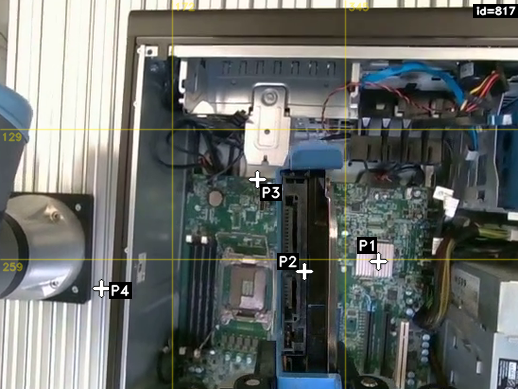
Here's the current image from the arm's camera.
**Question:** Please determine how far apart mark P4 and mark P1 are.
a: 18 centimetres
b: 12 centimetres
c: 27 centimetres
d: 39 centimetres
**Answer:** d

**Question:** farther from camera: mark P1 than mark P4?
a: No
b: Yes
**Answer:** a

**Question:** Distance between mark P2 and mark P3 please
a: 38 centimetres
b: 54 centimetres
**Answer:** a

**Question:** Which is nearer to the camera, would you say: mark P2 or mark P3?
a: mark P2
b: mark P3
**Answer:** a

